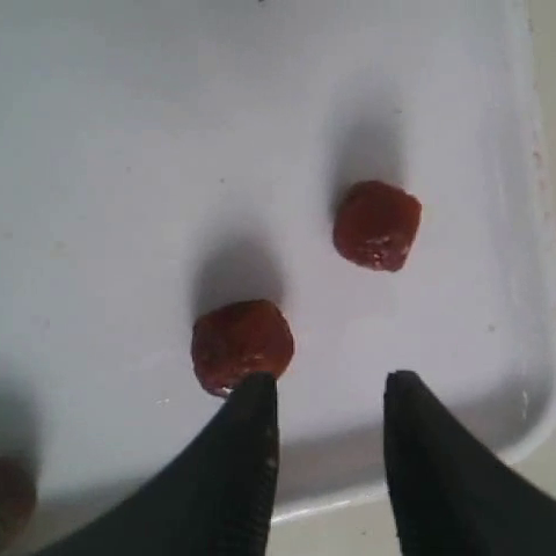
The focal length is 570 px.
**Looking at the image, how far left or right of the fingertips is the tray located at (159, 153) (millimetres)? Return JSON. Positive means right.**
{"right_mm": -49}

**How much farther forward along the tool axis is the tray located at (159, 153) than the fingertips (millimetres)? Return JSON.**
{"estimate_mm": 65}

